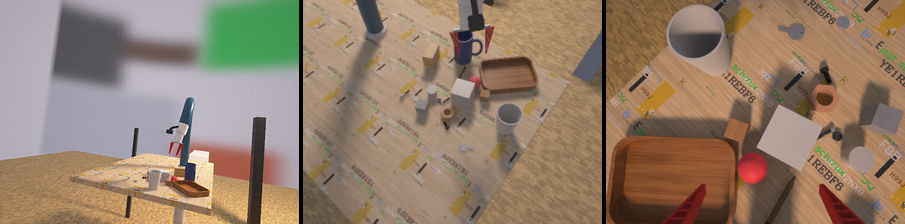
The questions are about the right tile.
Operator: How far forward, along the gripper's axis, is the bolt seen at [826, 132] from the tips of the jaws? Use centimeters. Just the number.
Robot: 16.0
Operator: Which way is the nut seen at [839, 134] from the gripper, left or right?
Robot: right
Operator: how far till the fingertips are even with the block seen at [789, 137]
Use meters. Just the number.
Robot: 0.109
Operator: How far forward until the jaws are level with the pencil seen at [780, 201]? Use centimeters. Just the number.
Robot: 12.7
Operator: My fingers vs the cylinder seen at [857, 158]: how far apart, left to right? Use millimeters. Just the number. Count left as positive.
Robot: -130
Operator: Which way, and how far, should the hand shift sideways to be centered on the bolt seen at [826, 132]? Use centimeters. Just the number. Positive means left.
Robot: -9.8
